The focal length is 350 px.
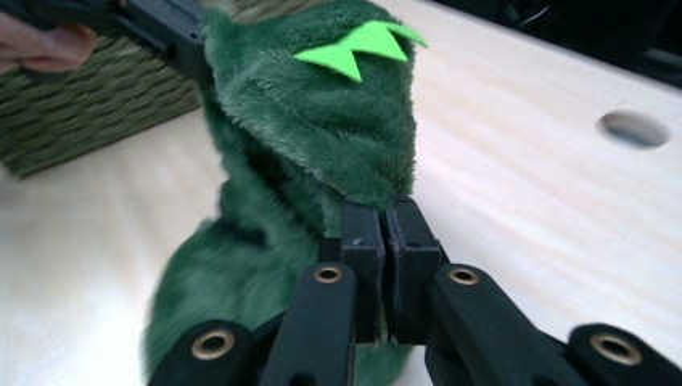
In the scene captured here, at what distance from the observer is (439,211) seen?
25.3 centimetres

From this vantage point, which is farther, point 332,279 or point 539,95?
point 539,95

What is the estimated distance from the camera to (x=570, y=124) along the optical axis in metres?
0.309

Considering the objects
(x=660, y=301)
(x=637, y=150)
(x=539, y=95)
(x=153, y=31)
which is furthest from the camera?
(x=539, y=95)

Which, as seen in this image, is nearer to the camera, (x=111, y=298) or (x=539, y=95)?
(x=111, y=298)

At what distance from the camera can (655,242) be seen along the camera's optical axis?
0.228 meters

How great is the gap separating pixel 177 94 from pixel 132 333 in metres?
0.221

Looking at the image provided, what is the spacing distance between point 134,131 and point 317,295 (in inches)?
13.23

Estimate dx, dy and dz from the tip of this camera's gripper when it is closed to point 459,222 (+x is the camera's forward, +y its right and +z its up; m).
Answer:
(0.134, 0.075, -0.015)

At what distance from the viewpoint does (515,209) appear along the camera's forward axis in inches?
9.86

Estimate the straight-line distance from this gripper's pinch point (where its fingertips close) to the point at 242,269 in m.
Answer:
0.126

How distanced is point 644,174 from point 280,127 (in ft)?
0.992

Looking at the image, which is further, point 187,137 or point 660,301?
point 187,137

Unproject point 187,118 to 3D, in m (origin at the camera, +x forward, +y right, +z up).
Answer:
(0.346, -0.152, 0.074)

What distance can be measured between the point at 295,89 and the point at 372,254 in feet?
0.168

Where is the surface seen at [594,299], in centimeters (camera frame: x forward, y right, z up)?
(20.5, 15.0, -6.3)

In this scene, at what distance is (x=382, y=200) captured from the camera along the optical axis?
96 millimetres

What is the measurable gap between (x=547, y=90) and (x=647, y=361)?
0.355 metres

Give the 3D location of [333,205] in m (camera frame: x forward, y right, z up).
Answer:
(0.105, -0.002, -0.004)

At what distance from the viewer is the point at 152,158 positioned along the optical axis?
12.21 inches

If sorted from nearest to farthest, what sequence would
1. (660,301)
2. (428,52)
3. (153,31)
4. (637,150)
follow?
(153,31) → (660,301) → (637,150) → (428,52)

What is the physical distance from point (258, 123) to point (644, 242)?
0.263 m

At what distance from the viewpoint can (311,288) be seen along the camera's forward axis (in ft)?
0.211

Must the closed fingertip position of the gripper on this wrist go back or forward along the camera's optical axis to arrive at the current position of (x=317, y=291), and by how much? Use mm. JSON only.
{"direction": "back", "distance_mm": 49}

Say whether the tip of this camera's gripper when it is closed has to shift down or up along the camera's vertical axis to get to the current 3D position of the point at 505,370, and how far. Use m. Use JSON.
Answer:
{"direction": "down", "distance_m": 0.018}

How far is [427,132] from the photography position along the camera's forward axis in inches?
12.28

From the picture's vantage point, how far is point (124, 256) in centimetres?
24.4
